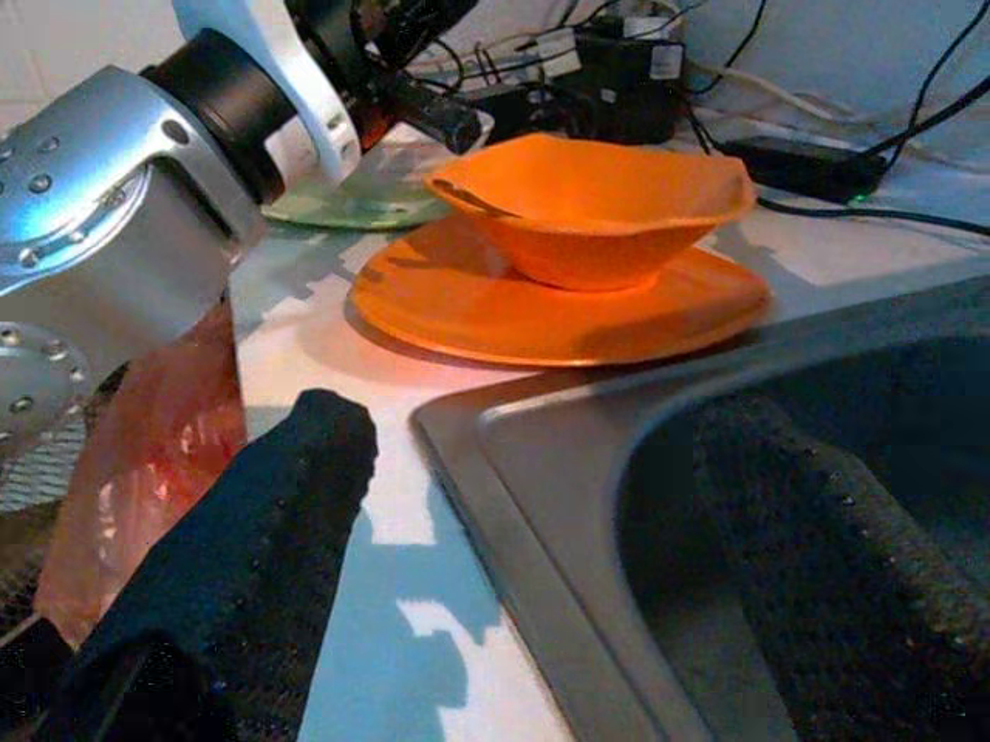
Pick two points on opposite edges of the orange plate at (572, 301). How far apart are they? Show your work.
True size ≈ 22.4 cm
Opposite edges: (361, 273), (748, 326)
Size in the image = sqrt((748 - 361)^2 + (326 - 273)^2) = 391 px
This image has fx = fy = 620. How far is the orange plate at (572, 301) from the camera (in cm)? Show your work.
Depth = focal length * true size / size in the image = 620 * 22.4 / 391 = 35.5 cm
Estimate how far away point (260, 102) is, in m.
0.188
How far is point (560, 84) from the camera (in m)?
0.740
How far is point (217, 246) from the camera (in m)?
0.196
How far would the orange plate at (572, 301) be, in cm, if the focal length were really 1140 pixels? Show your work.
Depth = focal length * true size / size in the image = 1140 * 22.4 / 391 = 65.3 cm
